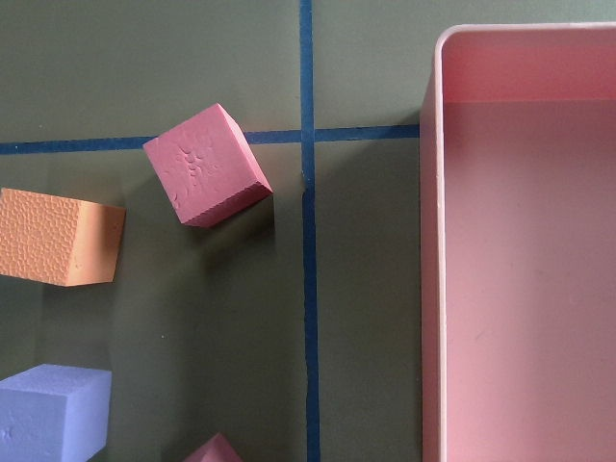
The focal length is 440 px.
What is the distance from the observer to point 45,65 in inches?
14.75

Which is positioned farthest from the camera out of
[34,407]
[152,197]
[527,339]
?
[152,197]

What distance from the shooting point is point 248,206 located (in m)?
0.35

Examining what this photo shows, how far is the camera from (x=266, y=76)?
359mm

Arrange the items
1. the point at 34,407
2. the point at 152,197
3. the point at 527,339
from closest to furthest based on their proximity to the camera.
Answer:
the point at 34,407, the point at 527,339, the point at 152,197

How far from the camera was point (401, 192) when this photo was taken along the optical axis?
0.35 metres

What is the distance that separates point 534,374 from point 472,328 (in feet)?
0.18

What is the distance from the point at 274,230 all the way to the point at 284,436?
160 mm

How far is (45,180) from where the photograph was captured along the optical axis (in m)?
0.37

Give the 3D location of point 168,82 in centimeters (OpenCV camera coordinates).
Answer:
(-11.5, -12.1, 36.5)

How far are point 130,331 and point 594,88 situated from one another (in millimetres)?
395

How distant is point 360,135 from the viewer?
1.151ft

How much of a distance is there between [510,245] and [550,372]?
3.82 inches

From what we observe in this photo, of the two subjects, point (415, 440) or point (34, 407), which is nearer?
point (34, 407)

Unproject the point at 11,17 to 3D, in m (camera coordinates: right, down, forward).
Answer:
(-0.256, -0.182, 0.379)

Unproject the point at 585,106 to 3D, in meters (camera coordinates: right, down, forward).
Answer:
(0.209, -0.093, 0.335)

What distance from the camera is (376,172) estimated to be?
13.71 inches

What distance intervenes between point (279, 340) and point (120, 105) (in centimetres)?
23.2

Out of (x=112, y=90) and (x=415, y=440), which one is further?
(x=112, y=90)

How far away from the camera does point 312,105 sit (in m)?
0.35

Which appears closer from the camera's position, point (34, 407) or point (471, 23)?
point (34, 407)

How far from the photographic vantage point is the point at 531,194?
335 mm

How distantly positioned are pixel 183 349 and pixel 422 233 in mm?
209
